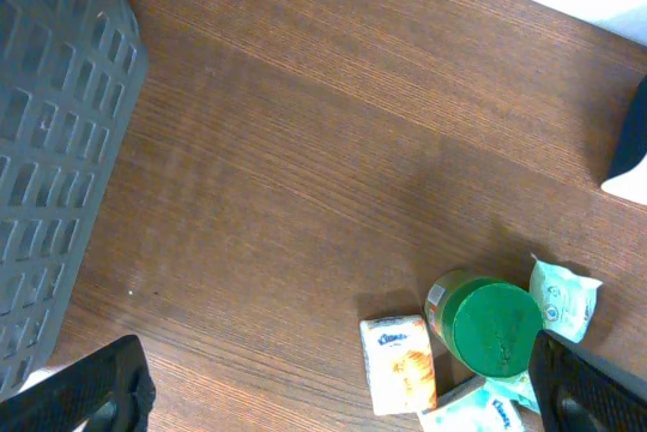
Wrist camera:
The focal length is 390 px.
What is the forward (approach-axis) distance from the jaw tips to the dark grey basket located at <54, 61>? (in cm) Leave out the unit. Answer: 17.3
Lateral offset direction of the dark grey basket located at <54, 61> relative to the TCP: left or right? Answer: left
